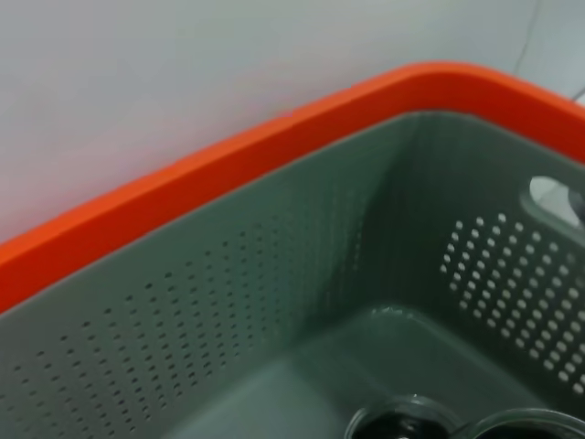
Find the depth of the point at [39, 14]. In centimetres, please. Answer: 18.3
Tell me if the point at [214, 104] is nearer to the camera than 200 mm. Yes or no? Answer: no
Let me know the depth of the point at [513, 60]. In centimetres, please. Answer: 43.0
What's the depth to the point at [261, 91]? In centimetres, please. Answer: 26.7
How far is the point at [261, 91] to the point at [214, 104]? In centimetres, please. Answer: 2.7
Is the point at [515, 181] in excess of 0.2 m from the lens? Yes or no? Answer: yes
